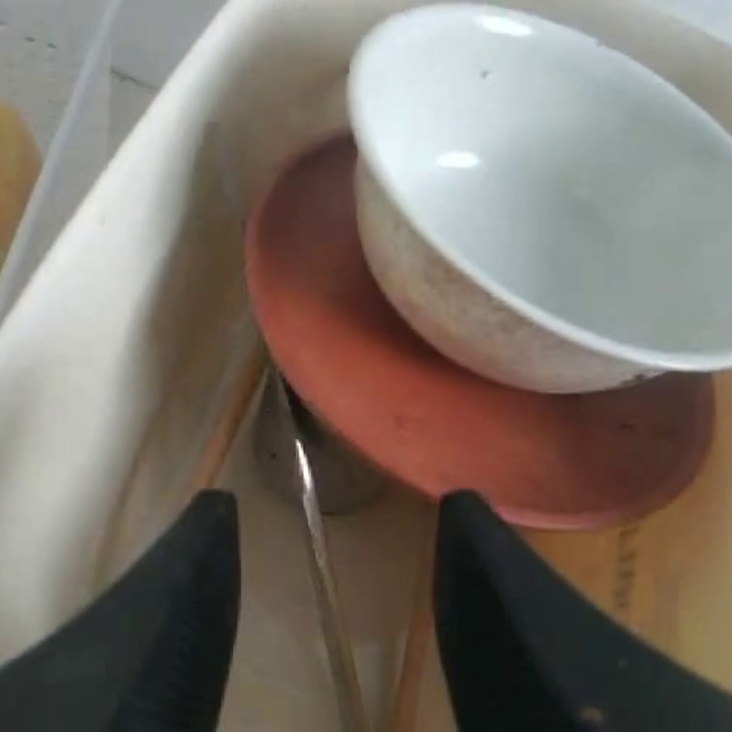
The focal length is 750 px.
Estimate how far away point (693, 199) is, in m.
0.20
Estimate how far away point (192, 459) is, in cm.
26.9
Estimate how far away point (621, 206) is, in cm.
21.4
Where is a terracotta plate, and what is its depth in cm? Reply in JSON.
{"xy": [459, 412], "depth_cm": 18.3}
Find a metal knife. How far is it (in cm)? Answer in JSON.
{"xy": [314, 566], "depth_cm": 27.2}
